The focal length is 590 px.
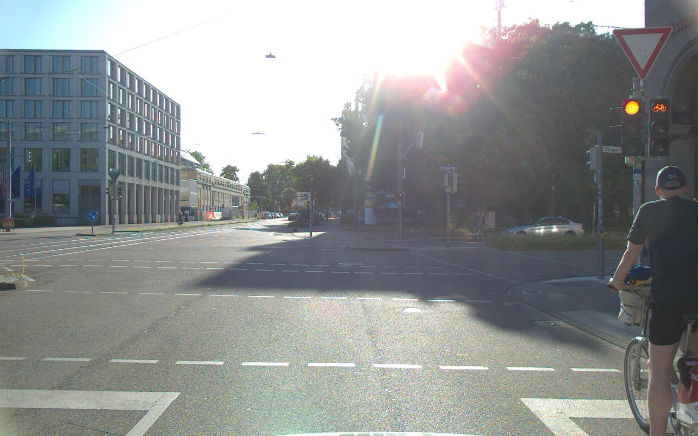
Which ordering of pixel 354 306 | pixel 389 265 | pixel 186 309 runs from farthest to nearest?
pixel 389 265 > pixel 354 306 > pixel 186 309

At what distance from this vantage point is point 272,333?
7806 millimetres

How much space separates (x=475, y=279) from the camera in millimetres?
14917

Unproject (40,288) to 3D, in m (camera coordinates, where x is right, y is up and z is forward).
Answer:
(-6.20, -1.39, 11.56)

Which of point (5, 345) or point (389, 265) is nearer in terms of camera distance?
point (5, 345)

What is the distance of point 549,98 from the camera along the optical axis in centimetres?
4191

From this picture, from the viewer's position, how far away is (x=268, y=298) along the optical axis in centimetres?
1111

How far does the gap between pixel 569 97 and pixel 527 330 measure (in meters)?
40.2

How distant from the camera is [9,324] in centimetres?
806

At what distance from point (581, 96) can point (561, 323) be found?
38.7m

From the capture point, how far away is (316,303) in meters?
10.5

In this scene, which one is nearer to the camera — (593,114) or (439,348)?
(439,348)

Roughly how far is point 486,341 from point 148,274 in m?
9.83

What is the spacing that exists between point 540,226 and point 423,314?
24822 mm

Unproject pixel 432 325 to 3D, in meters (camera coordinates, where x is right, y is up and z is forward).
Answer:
(1.14, -1.56, 8.64)

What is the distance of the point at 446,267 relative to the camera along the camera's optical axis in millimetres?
17789

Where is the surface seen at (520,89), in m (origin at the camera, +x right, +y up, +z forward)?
(12.12, 8.72, 42.97)

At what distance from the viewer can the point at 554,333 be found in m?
8.26

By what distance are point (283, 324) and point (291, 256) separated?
12.7m

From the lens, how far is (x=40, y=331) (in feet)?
24.7

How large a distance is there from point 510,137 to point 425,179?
6.96 meters

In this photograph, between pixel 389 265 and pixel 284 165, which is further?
pixel 284 165

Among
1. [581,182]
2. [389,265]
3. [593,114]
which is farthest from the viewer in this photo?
[593,114]
